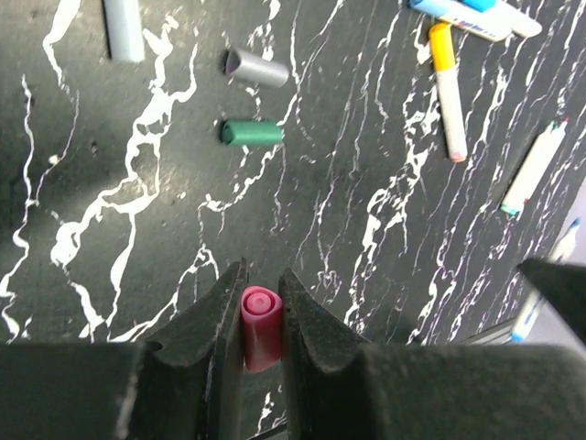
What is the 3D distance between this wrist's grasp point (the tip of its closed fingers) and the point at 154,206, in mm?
74

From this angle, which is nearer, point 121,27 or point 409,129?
point 121,27

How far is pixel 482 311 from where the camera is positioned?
0.58 meters

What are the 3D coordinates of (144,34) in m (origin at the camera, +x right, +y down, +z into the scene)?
(-0.061, -0.076, 0.158)

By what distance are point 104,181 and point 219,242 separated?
7.4cm

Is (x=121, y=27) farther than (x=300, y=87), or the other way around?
(x=300, y=87)

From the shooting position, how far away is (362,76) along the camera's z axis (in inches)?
9.77

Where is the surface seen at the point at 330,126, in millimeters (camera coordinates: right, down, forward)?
(22, -58, 246)

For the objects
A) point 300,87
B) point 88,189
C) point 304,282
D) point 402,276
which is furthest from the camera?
point 402,276

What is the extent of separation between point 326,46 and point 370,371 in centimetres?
21.8

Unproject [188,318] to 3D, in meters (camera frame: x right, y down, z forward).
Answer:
(-0.025, 0.023, 0.092)

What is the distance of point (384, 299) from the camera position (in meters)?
0.37

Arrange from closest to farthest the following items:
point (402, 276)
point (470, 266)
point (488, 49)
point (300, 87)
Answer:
point (300, 87) < point (488, 49) < point (402, 276) < point (470, 266)

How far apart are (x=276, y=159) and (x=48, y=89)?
0.12 meters

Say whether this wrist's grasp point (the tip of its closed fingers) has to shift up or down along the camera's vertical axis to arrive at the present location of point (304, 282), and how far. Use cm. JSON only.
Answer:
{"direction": "down", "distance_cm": 2.5}

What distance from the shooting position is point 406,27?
258mm

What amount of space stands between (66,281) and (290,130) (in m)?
0.14

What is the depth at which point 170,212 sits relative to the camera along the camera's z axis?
0.642ft

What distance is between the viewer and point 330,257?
0.971 feet

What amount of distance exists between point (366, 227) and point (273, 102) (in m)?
0.14

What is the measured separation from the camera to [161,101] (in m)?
0.17

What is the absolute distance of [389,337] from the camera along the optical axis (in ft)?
1.36

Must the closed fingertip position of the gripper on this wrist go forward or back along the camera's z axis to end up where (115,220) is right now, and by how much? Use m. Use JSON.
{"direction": "forward", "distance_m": 0.030}

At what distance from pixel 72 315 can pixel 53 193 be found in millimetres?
62

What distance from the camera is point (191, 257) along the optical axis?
0.704ft

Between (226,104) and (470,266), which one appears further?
(470,266)

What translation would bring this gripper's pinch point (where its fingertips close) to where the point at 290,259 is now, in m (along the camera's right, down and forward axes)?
(0.010, 0.007, 0.120)
